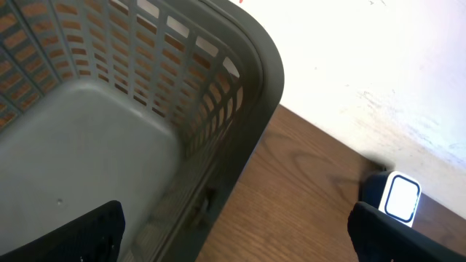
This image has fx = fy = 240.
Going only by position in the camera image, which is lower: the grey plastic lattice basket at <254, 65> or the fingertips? the fingertips
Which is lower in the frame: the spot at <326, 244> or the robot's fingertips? the spot at <326, 244>
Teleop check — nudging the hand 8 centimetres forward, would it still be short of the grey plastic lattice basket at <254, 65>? yes
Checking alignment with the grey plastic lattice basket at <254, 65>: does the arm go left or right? right
